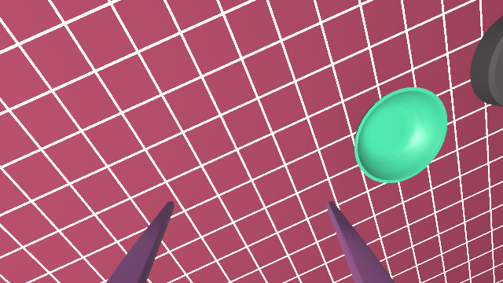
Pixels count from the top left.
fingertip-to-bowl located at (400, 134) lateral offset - 14.5 centimeters right
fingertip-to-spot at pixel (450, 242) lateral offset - 24.8 centimeters right
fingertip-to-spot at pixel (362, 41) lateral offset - 9.5 centimeters right
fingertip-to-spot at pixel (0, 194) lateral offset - 20.5 centimeters left
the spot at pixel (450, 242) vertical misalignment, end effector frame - 16.4 centimeters down
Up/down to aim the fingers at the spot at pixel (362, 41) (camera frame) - up
